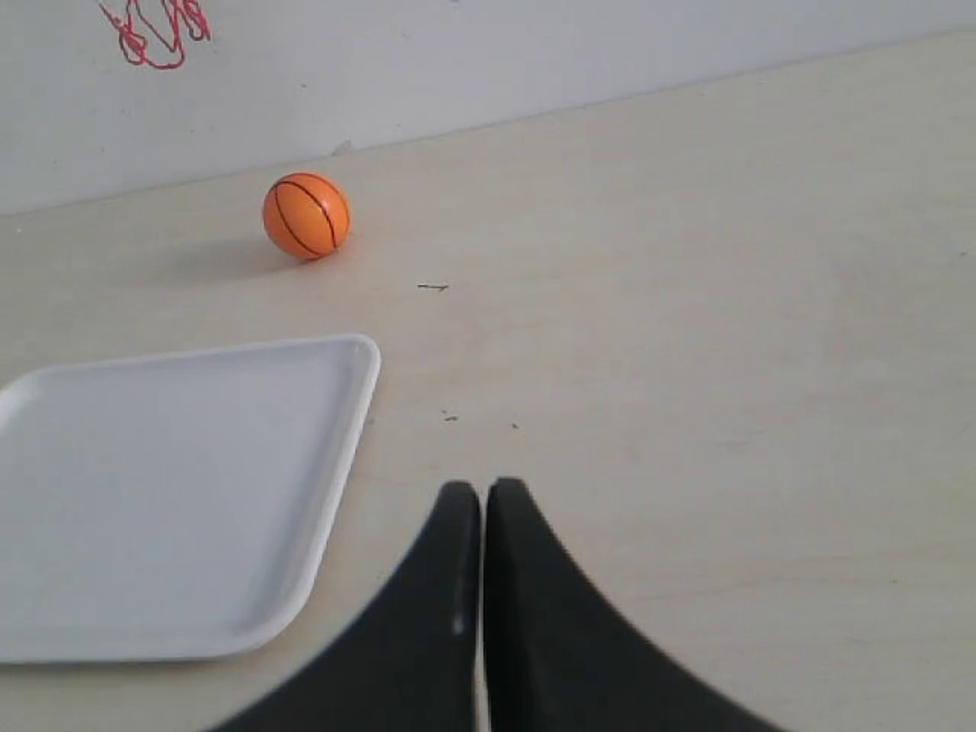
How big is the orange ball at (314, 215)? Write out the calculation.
Real size ≈ 5.8 cm
Endpoints: (263, 215), (349, 215)
Size in the image = 349 - 263 = 86 px
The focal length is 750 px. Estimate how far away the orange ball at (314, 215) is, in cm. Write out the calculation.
Distance = focal length * real size / size in the image = 750 * 5.8 / 86 = 50.6 cm
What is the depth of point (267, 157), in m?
0.686
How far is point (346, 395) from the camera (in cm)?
40.9
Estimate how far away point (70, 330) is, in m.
0.541
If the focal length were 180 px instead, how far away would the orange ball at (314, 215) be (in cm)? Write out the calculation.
Distance = focal length * real size / size in the image = 180 * 5.8 / 86 = 12.1 cm
